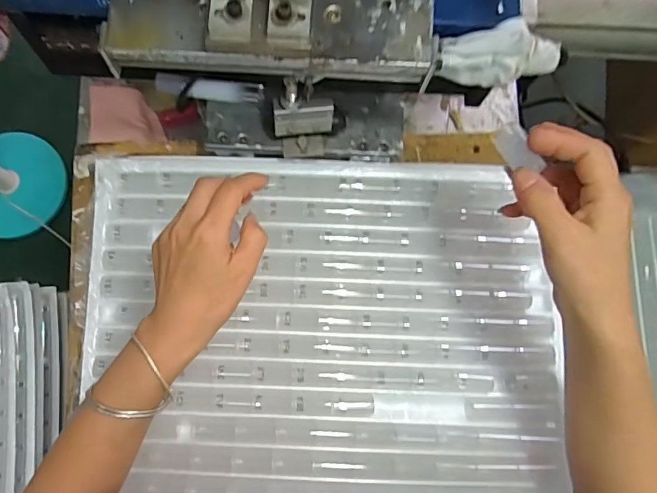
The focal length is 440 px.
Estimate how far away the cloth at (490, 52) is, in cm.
36.7
